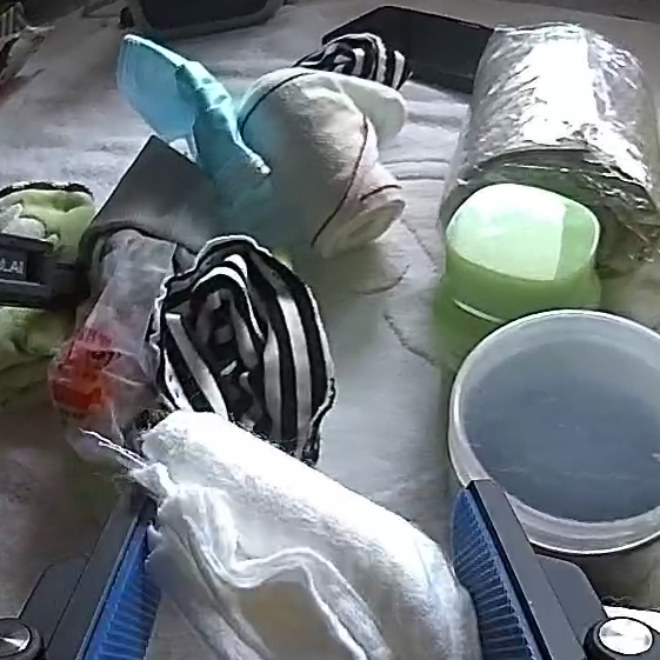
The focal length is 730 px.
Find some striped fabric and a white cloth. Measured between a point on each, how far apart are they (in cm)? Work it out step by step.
Striped fabric: pixel (240, 337), depth ≈ 22.8 cm
White cloth: pixel (339, 613), depth ≈ 9.8 cm
Gap across the image ≈ 4.4 cm
Depth gap = 22.8 − 9.8 = 13.0 cm
Straight-line distance = √(gap across the image² + depth gap²) = √(4.4² + 13.0²) = 13.7 cm
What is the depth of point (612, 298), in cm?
27.1
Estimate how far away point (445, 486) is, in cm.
22.7
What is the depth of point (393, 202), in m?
0.282
